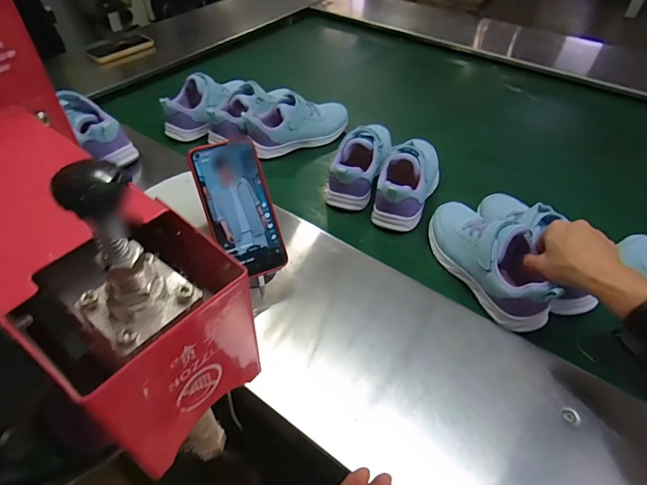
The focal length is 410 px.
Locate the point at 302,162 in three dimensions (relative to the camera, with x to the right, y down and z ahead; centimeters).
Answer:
(-4.1, -15.7, 80.3)

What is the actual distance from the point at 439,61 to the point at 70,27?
1237 mm

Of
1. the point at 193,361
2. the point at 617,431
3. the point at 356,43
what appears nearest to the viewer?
the point at 193,361

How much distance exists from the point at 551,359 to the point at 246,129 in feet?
1.94

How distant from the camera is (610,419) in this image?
0.42 metres

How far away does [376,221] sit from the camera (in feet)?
2.09

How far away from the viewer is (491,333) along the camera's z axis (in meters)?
0.47

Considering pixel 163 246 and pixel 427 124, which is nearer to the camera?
pixel 163 246

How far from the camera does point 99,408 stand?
13.3 centimetres

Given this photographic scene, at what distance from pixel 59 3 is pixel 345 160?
1.33 meters

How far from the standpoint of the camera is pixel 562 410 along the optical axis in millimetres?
425

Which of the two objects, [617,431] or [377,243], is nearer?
[617,431]

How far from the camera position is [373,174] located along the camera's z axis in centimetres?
66.0

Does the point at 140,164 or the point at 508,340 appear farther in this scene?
the point at 140,164

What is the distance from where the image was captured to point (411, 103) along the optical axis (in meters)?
1.24

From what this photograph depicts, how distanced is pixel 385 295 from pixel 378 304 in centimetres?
1.4

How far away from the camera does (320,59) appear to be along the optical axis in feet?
4.18

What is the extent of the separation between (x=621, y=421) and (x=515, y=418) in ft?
0.33

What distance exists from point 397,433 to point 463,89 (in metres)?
0.96

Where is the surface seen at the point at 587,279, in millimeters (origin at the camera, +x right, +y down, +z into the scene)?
(268, 38, 418)

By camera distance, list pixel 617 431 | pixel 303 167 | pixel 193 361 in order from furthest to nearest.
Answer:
pixel 303 167
pixel 617 431
pixel 193 361

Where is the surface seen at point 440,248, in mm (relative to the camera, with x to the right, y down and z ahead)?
(166, 9, 585)

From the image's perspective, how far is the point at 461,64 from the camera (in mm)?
1091
